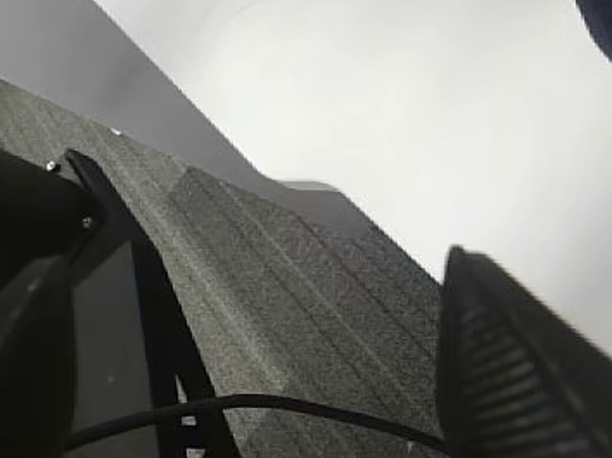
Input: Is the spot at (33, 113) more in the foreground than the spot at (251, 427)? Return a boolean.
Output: false
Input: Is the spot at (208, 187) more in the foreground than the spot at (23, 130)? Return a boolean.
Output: true
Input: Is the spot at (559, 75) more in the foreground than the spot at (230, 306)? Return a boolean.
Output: true
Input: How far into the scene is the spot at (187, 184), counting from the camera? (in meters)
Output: about 1.73 m
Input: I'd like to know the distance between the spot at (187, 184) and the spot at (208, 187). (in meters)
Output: about 0.07 m
